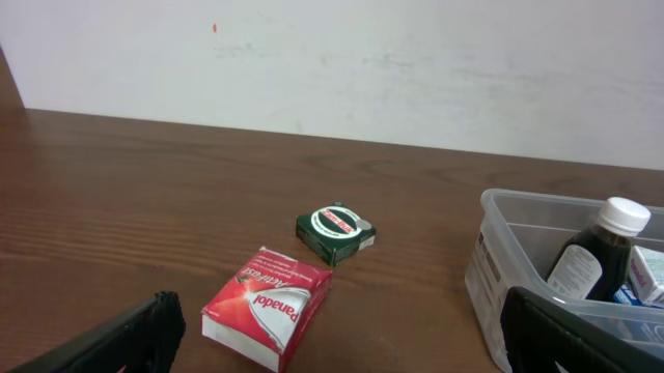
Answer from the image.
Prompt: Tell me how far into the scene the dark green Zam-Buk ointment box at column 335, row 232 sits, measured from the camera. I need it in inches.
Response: About 13.7 in

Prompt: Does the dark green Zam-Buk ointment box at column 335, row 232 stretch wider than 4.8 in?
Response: No

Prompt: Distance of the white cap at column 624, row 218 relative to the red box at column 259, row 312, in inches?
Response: About 11.6 in

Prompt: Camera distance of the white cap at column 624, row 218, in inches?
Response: About 10.4 in

